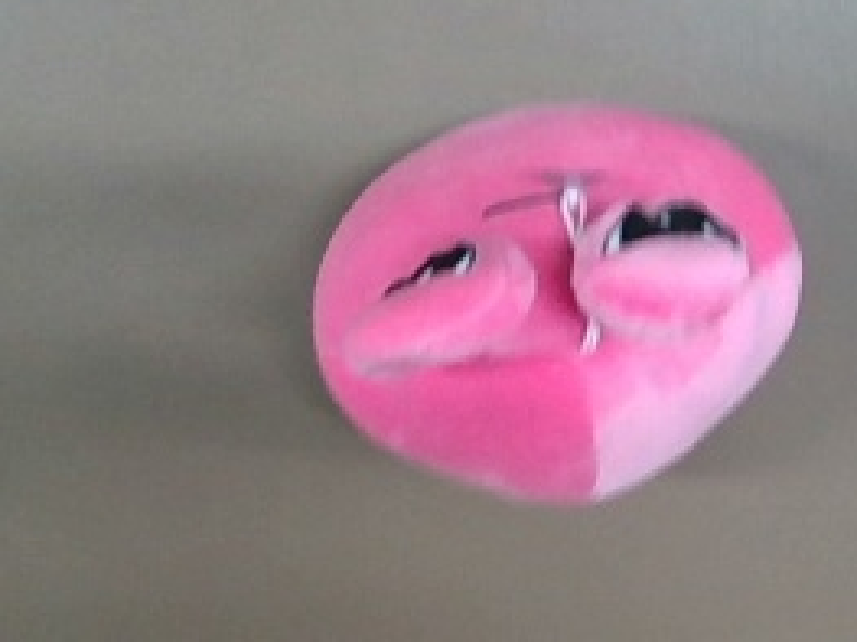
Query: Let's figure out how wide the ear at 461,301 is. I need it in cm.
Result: 3.1 cm
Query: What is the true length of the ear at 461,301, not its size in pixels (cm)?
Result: 6.3 cm
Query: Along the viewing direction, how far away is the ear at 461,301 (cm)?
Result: 37.5 cm
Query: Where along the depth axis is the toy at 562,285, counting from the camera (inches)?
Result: 16.1 in
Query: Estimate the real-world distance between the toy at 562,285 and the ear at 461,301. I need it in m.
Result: 0.045 m
